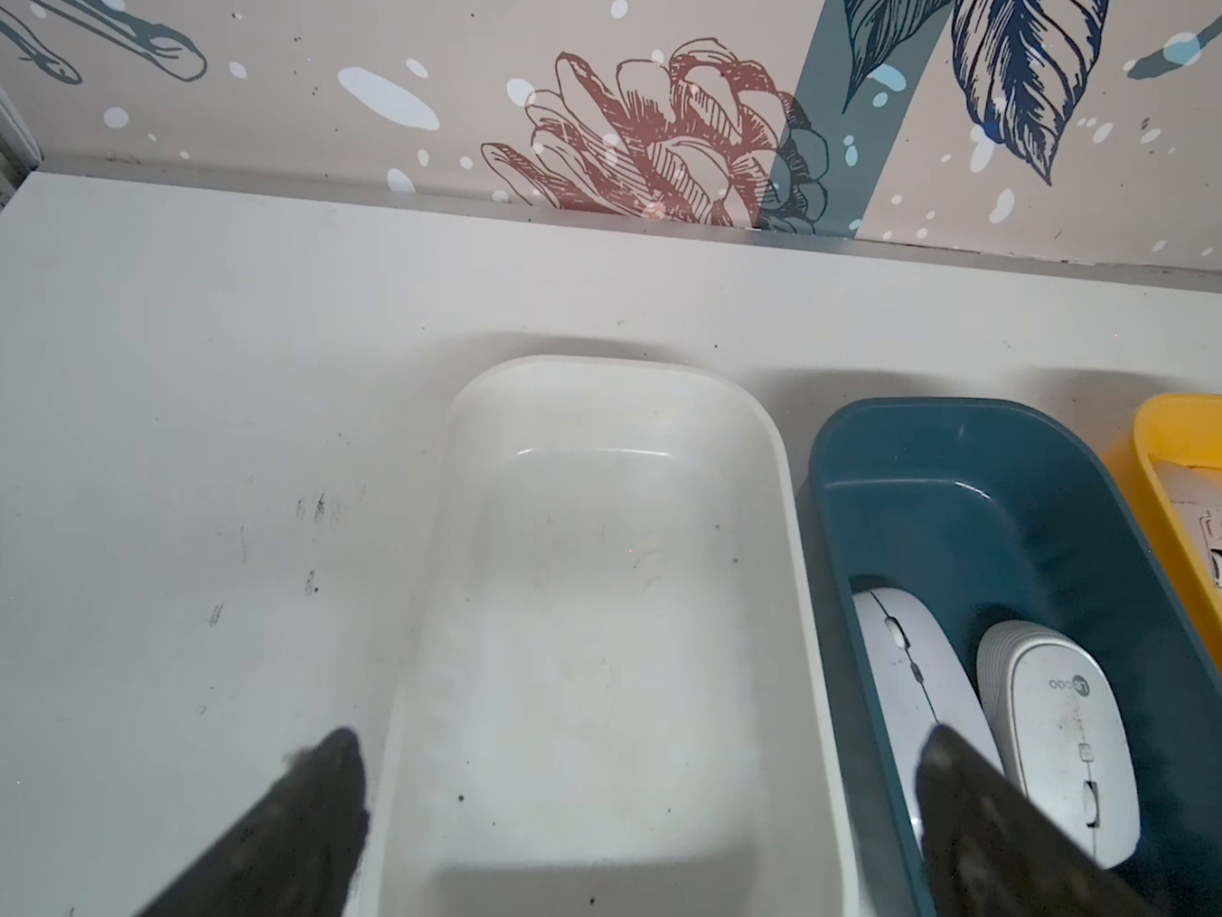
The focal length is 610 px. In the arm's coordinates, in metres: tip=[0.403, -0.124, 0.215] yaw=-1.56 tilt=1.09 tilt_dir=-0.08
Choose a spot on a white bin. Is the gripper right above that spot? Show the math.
White bin: at (614, 807)
Spot straight below the gripper: (560, 827)
Error right in the picture ~ 0.022 m
Error up in the picture ~ 0.008 m
Picture right, in the arm's axes = (cos(yaw), sin(yaw)) = (cos(-1.56), sin(-1.56)) = (0.011, -1.000)
Picture up, in the arm's axes = (-sin(yaw), cos(yaw)) = (1.000, 0.011)
Move = error right * picture right + error up * picture up = 0.022 * (0.011, -1.000) + 0.008 * (1.000, 0.011) = (0.008, -0.022) m
New position = tip + move = (0.403, -0.124) + (0.008, -0.022) = (0.411, -0.146) m
Length of the move = sqrt(0.008**2 + (-0.022)**2) = 0.023 m
Lined up (within 0.02 m)? 0.023 >= 0.02, so no
